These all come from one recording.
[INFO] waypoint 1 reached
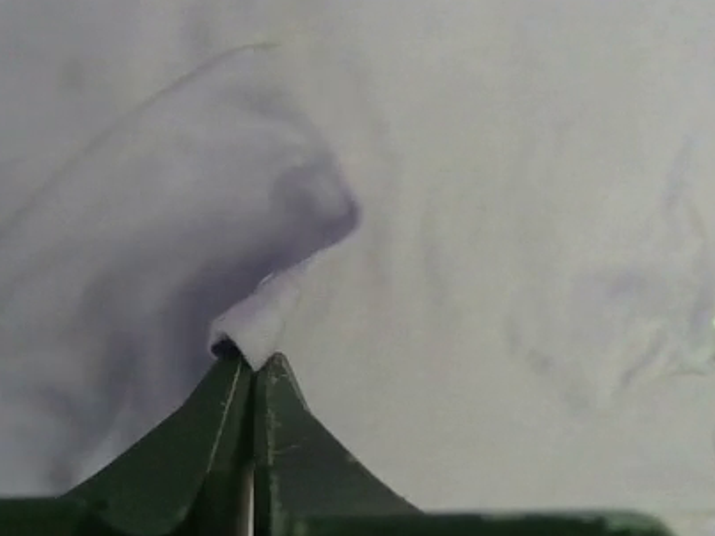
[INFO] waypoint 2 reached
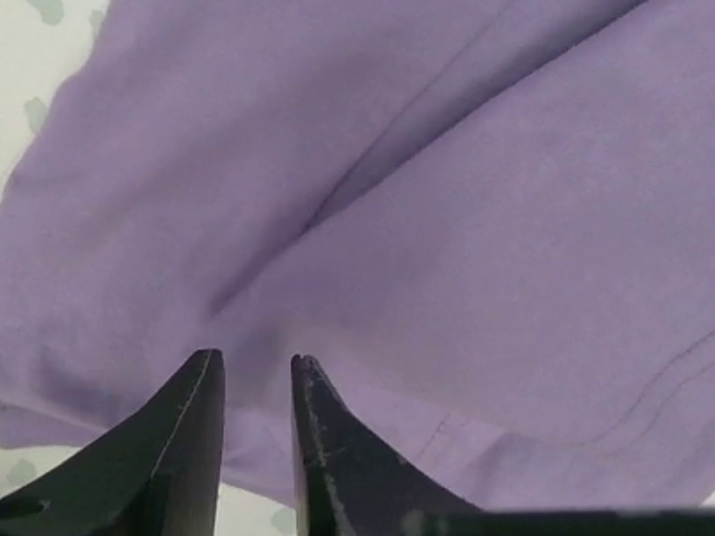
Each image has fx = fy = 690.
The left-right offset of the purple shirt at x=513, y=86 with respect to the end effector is 6.4cm to the right.
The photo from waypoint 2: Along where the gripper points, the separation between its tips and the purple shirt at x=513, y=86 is 6.5cm.
